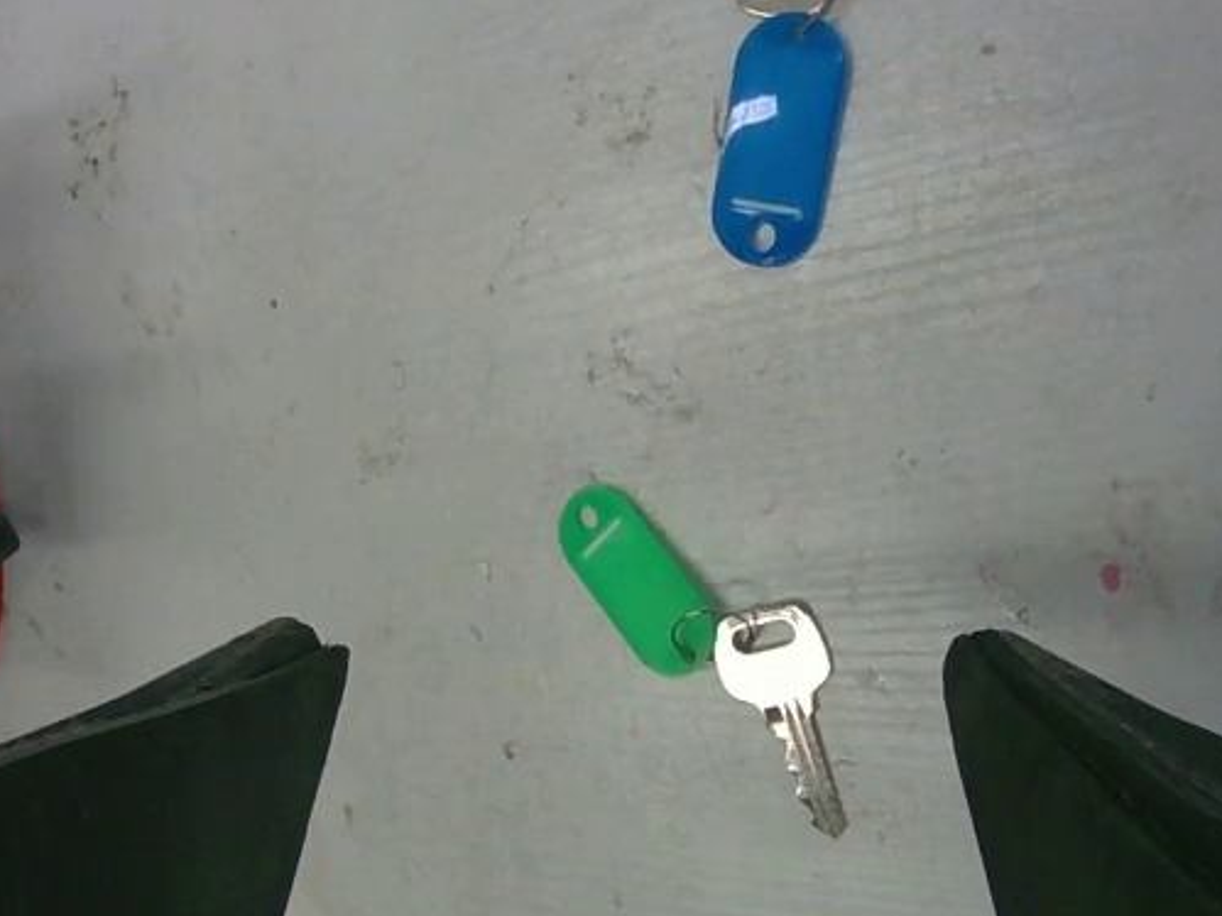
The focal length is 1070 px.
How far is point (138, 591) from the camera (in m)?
0.321
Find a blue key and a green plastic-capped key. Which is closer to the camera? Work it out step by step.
Blue key: at (784, 113), depth ~ 20.9 cm
Green plastic-capped key: at (647, 591), depth ~ 24.1 cm
Compare the depths: 20.9 < 24.1
Closer: blue key
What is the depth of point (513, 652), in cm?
26.5
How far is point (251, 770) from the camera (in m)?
0.115
